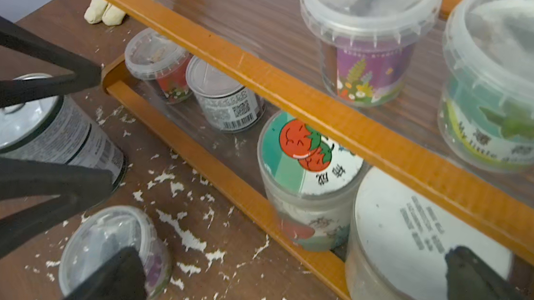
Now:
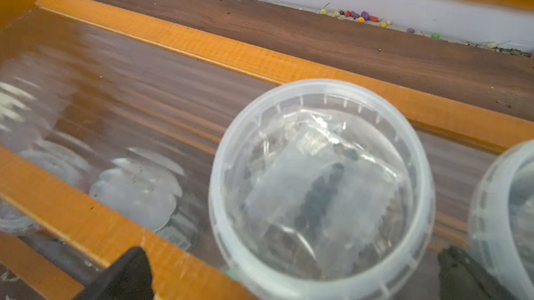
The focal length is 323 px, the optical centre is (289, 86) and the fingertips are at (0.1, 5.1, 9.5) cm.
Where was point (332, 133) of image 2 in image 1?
out of view
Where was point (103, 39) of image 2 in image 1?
out of view
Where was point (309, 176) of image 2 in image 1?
out of view
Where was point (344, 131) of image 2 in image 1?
out of view
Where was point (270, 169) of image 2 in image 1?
out of view
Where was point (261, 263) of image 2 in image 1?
[329, 9]
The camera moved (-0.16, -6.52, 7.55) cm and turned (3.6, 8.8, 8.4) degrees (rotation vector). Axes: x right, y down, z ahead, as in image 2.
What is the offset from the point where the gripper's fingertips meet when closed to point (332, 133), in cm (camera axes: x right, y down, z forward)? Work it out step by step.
In image 1: out of view, so can't triangulate
Estimated depth ≈ 10.8 cm
Right of the camera = (x − centre x) × depth / focal length = (332 − 289) × 10.8 / 323 = 1.4 cm
Down from the camera = (y − centre y) × depth / focal length = (133 − 86) × 10.8 / 323 = 1.6 cm
From the fingertips = (right, down, depth) − fingertips = (1.4, 1.6, 10.8) − (0.1, 5.1, 9.5) = (1.3, -3.5, 1.3) cm
Between the fingers? no
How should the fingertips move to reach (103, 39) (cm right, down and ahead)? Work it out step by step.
In image 1: out of view, so can't triangulate
Estimated depth ≈ 25.4 cm
Right of the camera ≈ -14.7 cm
Down from the camera ≈ -3.4 cm
From the fingertips = (right, down, depth) − fingertips = (-14.7, -3.4, 25.4) − (0.1, 5.1, 9.5) = (-14.8, -8.5, 15.9) cm
Between the fingers? no
